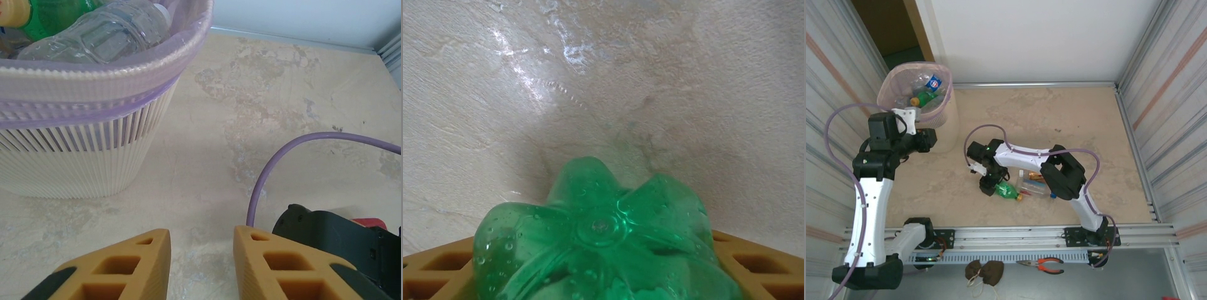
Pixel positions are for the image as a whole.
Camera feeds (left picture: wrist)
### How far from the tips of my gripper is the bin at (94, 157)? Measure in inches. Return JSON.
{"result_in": 5.8}

